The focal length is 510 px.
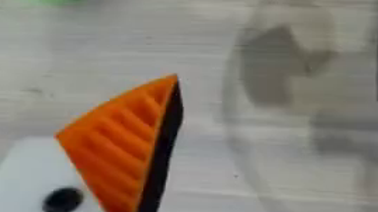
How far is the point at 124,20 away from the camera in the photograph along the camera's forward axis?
1.273 feet

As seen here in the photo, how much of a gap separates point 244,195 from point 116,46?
0.480 feet

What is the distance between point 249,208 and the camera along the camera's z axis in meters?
0.40

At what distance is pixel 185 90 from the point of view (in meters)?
0.39

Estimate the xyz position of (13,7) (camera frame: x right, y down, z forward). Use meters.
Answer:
(-0.126, -0.073, 0.406)

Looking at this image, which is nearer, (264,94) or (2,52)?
(264,94)

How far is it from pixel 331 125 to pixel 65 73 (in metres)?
0.20

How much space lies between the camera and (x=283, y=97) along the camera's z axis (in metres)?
0.37

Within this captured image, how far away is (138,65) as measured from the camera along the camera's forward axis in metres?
0.39

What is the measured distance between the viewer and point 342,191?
1.236 ft

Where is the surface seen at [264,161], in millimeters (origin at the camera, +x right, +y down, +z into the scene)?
(57, 41, 386)

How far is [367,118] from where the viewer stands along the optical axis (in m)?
0.36

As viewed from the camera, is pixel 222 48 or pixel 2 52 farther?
pixel 2 52

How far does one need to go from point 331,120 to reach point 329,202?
6.4 cm

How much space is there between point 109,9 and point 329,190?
0.691ft

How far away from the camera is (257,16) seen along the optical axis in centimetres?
36.3

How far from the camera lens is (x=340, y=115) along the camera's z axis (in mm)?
364

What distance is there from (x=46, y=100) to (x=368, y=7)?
0.25m

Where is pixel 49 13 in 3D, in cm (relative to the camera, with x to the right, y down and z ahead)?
(-9.9, -6.9, 40.0)

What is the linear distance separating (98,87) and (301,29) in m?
0.16
